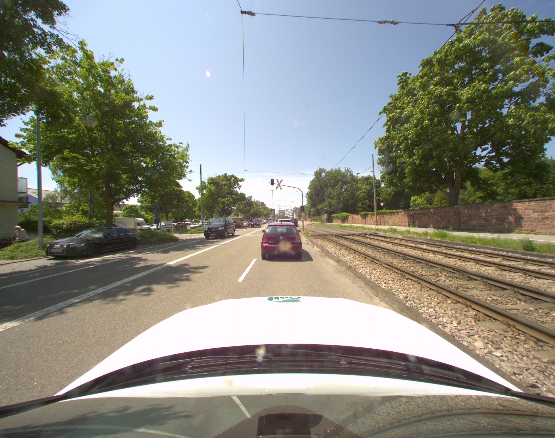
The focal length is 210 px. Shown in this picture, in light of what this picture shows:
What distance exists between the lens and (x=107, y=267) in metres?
7.54

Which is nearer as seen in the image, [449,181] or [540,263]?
[540,263]

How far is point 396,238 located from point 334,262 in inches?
371

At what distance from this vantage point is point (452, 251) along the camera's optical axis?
902 cm

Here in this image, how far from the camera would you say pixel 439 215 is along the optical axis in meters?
19.4

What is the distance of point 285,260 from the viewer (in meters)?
7.89

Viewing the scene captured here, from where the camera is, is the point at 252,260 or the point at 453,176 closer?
the point at 252,260

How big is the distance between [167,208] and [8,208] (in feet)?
70.4

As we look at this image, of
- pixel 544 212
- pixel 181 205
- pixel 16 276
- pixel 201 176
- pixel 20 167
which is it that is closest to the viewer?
pixel 16 276

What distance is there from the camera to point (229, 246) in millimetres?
12304

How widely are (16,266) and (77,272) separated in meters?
4.43

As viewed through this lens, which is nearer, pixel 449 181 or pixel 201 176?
pixel 449 181

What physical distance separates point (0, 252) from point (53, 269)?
29.3 ft

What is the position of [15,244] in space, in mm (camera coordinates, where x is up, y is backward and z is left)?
(-1544, -11921, 15251)

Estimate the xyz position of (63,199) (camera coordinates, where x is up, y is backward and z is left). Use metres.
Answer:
(1.75, -20.57, 21.61)

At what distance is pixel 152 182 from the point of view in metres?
17.6

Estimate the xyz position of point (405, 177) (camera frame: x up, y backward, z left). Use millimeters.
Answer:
(4289, -22425, -13401)

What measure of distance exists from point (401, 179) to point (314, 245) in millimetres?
16012

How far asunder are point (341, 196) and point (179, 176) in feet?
162

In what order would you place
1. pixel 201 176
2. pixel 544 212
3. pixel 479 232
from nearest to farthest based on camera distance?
pixel 544 212 → pixel 479 232 → pixel 201 176

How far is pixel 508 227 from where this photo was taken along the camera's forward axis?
13.5 metres

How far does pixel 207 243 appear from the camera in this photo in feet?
46.0

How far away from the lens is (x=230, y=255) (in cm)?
904
